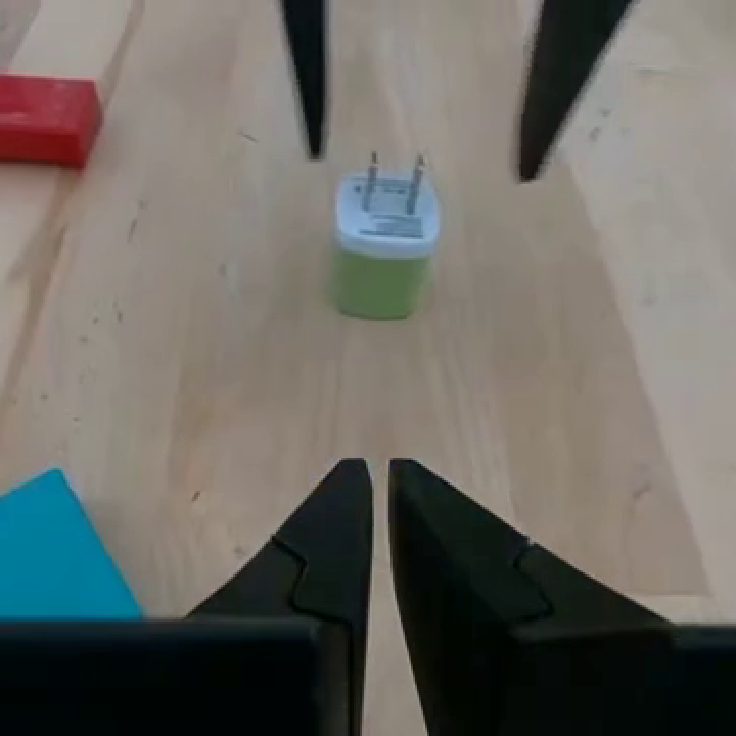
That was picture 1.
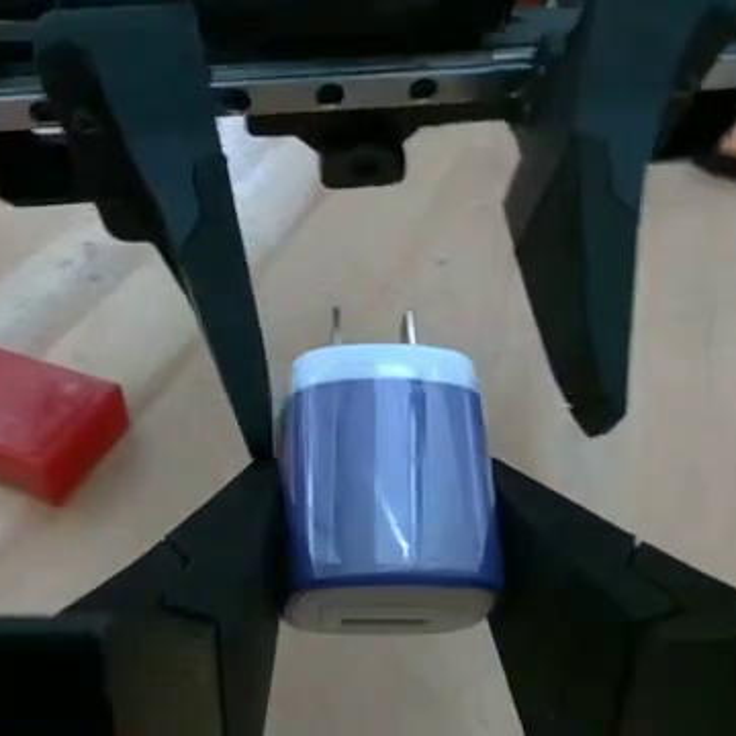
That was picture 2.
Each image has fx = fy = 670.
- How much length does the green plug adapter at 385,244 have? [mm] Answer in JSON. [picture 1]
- {"value_mm": 46}
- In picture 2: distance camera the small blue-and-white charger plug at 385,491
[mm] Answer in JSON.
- {"value_mm": 84}
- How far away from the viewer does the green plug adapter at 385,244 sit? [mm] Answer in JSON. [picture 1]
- {"value_mm": 189}
